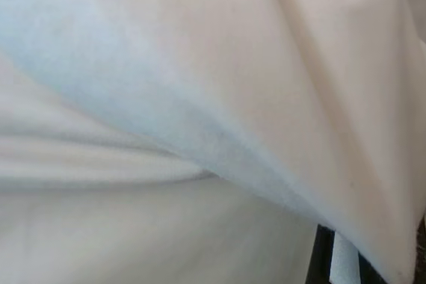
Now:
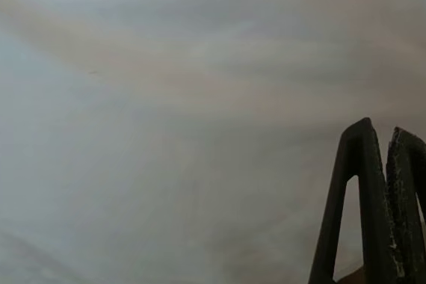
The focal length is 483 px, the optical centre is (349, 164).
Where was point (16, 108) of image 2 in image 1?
out of view
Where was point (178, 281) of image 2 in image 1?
out of view
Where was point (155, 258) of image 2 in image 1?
out of view
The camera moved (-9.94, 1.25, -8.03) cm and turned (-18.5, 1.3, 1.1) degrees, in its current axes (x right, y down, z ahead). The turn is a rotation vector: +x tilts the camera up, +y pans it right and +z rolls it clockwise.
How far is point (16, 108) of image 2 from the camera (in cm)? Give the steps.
In image 1: out of view, so can't triangulate
Depth: about 21.4 cm
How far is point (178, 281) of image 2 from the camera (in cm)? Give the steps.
In image 1: out of view, so can't triangulate
Depth: about 26.4 cm
